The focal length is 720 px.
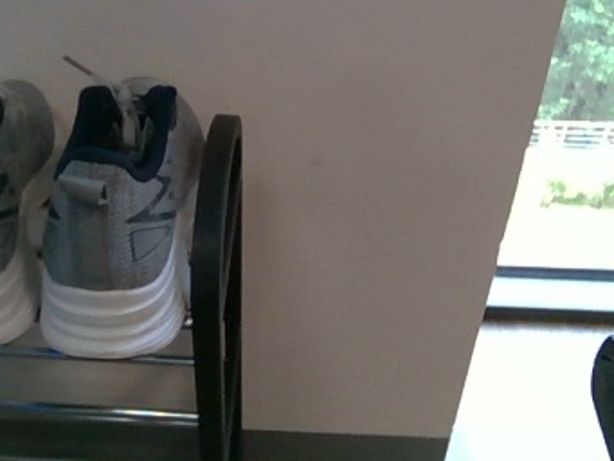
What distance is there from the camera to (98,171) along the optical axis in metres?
0.373

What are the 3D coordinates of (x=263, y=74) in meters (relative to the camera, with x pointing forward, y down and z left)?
(0.557, -0.122, 0.034)

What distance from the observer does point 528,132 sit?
60.1 centimetres

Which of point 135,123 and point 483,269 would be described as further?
point 483,269

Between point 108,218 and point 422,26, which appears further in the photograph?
point 422,26

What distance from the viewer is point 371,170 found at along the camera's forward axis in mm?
611

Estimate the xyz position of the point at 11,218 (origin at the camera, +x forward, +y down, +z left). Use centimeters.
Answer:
(41.8, -0.7, 17.8)

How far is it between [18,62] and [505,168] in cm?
40.6

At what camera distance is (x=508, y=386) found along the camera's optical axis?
42.72 inches

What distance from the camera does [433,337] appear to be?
0.743 meters

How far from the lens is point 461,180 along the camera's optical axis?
0.622 meters

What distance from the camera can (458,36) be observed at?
21.66 inches

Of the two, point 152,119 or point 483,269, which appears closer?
point 152,119

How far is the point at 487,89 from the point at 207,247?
1.066 feet

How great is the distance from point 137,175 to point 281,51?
0.690ft

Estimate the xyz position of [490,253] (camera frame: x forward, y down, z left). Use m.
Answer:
(0.671, 0.020, -0.165)

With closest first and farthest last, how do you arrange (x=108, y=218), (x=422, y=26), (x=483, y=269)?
(x=108, y=218) → (x=422, y=26) → (x=483, y=269)

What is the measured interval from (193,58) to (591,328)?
2.942 feet

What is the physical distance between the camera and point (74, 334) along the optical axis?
1.316 feet

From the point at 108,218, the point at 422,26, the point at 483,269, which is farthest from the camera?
the point at 483,269

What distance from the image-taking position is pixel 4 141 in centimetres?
42.8

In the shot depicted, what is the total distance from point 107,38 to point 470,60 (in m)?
0.281

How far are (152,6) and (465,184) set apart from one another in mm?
299
